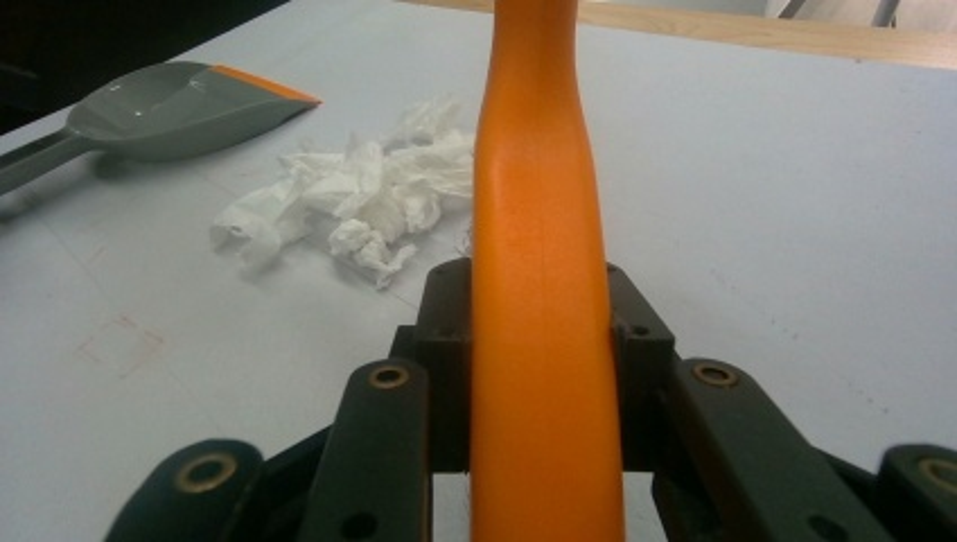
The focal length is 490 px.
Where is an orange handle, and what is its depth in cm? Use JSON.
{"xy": [547, 446], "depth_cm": 6.9}
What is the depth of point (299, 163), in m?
0.282
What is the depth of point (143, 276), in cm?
27.8
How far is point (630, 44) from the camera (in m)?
0.378
